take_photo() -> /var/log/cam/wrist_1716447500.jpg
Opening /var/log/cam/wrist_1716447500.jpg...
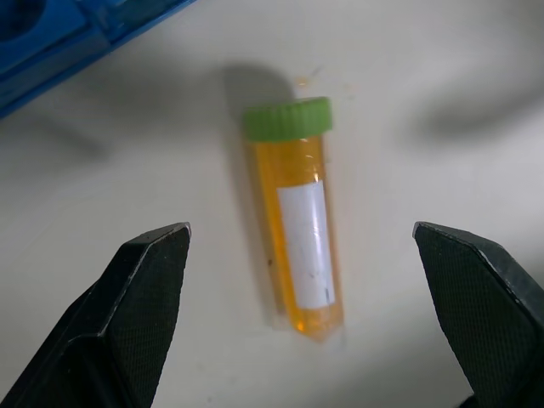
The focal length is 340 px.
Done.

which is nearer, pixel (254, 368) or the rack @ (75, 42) the rack @ (75, 42)
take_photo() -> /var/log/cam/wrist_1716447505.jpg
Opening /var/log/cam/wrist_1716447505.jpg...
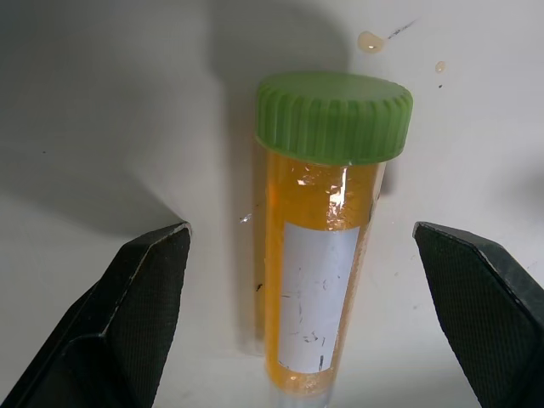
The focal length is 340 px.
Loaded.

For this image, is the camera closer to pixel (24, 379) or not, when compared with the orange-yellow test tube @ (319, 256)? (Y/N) Y
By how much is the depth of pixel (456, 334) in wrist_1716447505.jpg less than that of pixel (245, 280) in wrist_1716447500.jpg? 8.7 cm
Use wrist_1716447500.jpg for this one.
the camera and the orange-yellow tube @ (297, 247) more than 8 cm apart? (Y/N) Y
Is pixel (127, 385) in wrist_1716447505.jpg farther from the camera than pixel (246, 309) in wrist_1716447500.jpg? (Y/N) N
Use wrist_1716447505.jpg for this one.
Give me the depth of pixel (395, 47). approx. 9.3 cm
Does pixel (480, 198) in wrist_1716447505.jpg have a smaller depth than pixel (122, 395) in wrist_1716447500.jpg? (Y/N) N
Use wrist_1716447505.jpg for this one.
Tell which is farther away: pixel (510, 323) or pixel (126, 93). pixel (126, 93)
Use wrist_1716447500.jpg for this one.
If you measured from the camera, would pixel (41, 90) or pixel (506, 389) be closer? pixel (506, 389)
